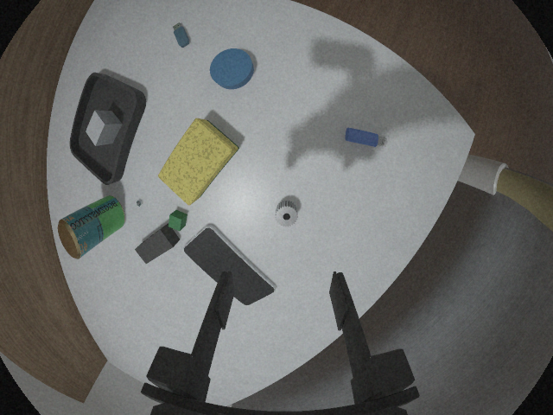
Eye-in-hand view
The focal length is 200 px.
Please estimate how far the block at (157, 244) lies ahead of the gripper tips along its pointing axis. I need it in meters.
0.130 meters
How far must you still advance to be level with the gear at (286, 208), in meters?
0.134 meters
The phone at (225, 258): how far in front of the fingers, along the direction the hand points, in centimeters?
14.6 centimeters
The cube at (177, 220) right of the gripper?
No
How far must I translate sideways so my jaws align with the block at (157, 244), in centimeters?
Left by 19.5 centimeters
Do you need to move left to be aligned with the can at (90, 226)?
Yes
